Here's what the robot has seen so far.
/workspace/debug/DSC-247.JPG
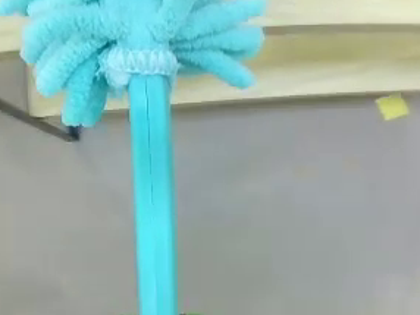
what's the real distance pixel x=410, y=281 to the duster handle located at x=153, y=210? Taking depth into account, pixel x=410, y=281 and the duster handle located at x=153, y=210 are 51.6 cm apart.
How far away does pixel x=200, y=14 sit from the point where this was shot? The picture puts pixel x=200, y=14 at a depth of 12.6 cm.
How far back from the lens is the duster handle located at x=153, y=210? The distance between the camera and the duster handle located at x=153, y=210 comes out to 11.9 cm.
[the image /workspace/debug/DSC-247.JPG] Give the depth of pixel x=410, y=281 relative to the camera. The picture puts pixel x=410, y=281 at a depth of 55.7 cm.
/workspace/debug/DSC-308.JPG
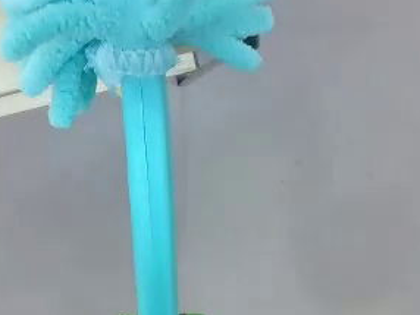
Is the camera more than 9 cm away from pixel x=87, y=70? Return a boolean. True
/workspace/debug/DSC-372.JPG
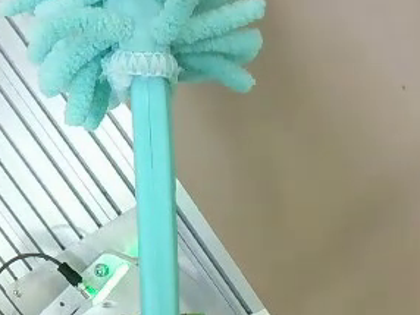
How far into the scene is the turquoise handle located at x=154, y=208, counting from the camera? The range from the camera to the turquoise handle located at x=154, y=208 is 12.1 cm.
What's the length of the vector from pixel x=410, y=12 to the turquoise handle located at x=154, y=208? Measured in 3D, the distance from pixel x=410, y=12 to the turquoise handle located at x=154, y=208 is 29.4 cm.
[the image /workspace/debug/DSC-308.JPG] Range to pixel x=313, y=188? Pixel x=313, y=188 sits 55.0 cm from the camera.
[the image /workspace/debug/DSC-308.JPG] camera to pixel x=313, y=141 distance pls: Looking through the camera, pixel x=313, y=141 is about 54.4 cm away.
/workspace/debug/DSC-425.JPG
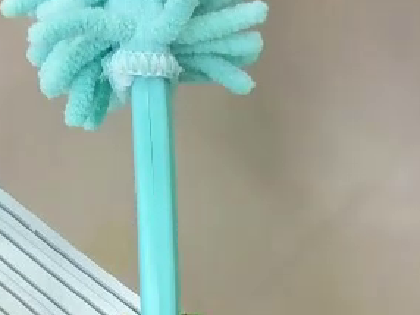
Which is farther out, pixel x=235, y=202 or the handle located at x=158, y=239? Between pixel x=235, y=202 and the handle located at x=158, y=239, the greater distance from the camera belongs to pixel x=235, y=202.
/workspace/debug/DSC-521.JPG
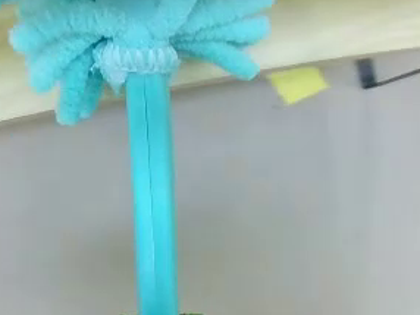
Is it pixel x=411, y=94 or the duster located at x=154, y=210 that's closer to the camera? Weighing pixel x=411, y=94 against the duster located at x=154, y=210 for camera distance, the nearer is the duster located at x=154, y=210.
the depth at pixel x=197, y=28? Pixel x=197, y=28 has a depth from the camera of 12.1 cm.
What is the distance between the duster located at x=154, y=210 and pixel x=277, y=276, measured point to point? Between the duster located at x=154, y=210 and pixel x=277, y=276, the distance is 25.6 cm.
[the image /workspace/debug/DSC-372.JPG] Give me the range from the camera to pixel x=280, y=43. Pixel x=280, y=43 is at a depth of 36.5 cm.
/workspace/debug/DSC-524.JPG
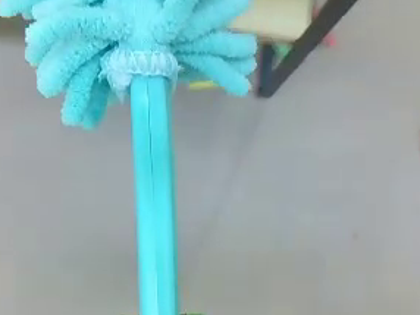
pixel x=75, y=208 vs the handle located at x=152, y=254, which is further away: Comparing how far pixel x=75, y=208 and the handle located at x=152, y=254 are from the camera, the farther is pixel x=75, y=208.
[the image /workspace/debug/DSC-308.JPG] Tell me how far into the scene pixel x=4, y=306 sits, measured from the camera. The camera depth at pixel x=4, y=306 is 52.4 cm.
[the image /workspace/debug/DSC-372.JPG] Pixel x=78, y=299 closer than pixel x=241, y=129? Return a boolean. False
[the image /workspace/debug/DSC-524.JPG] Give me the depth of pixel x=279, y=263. Pixel x=279, y=263 sits 44.2 cm from the camera.
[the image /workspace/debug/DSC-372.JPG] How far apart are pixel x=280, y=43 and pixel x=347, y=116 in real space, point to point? The distance separating pixel x=280, y=43 and pixel x=347, y=116 is roughly 7.0 cm.
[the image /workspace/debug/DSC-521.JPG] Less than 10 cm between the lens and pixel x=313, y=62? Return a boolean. False
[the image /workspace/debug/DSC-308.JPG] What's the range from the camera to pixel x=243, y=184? The camera sees pixel x=243, y=184 at a depth of 54.0 cm.
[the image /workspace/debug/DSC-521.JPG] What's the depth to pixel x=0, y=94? In camera coordinates, pixel x=0, y=94 has a depth of 18.0 cm.
